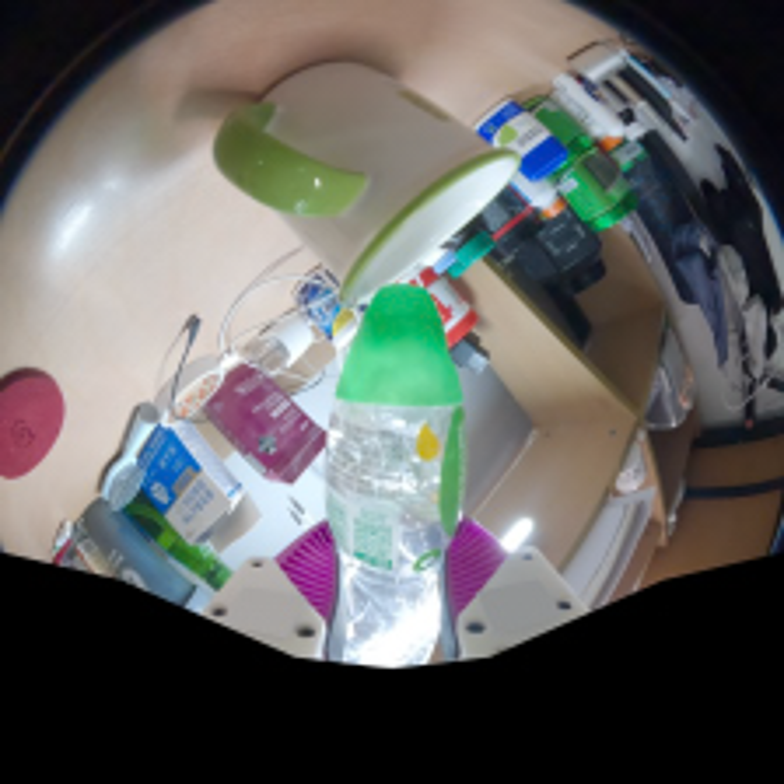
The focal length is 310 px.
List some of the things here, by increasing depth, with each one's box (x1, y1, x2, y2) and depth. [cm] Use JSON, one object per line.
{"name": "blue and white box", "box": [136, 420, 245, 542], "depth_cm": 27.9}
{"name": "green plastic bottle", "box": [122, 494, 231, 592], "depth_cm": 31.6}
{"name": "maroon box", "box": [206, 364, 326, 483], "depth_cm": 36.8}

